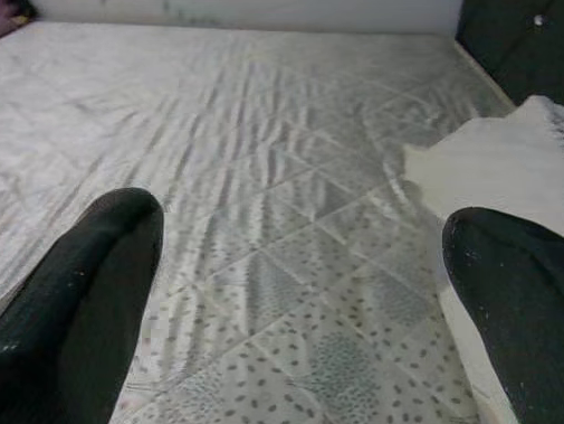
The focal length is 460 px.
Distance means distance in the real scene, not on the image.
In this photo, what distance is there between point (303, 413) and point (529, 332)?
391 mm

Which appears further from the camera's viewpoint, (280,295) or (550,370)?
(280,295)

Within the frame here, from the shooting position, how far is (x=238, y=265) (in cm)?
57.3

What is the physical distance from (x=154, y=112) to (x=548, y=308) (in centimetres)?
90.0

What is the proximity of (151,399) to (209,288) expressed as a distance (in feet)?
0.475

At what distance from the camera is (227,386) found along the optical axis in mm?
445

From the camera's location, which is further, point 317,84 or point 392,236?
point 317,84

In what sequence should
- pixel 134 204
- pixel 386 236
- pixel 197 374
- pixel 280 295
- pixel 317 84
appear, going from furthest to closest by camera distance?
pixel 317 84, pixel 386 236, pixel 280 295, pixel 197 374, pixel 134 204

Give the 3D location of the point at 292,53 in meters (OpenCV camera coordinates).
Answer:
(0.025, -0.421, 1.188)

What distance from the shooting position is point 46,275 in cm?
6.8

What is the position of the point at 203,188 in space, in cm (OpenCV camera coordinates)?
(-12.1, -3.7, 69.8)

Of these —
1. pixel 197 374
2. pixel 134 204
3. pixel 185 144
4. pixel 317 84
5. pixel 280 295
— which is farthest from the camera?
pixel 317 84

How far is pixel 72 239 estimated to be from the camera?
7.6cm

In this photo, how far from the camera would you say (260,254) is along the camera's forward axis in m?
0.591

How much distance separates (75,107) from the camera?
0.898 metres

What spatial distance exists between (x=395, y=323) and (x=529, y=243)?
0.462 m

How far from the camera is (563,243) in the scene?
0.253ft

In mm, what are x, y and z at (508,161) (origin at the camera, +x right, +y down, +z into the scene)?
(262, -58, 524)

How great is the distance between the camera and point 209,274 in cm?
55.8

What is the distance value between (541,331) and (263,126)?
81.0 cm

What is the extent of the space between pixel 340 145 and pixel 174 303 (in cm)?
43.5

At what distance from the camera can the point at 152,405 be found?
42.8cm

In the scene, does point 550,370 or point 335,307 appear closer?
point 550,370
